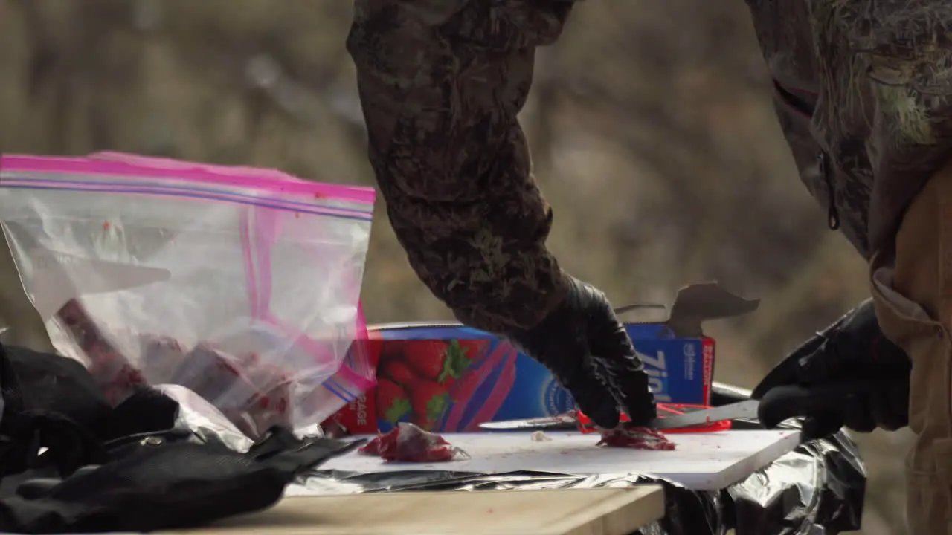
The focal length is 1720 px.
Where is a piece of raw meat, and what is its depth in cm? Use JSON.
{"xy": [410, 446], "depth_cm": 125.1}
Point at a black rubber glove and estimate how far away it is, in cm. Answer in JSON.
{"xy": [851, 369], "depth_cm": 113.3}
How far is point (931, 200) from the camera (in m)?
0.90
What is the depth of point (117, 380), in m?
1.23
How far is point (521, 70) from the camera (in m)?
1.19
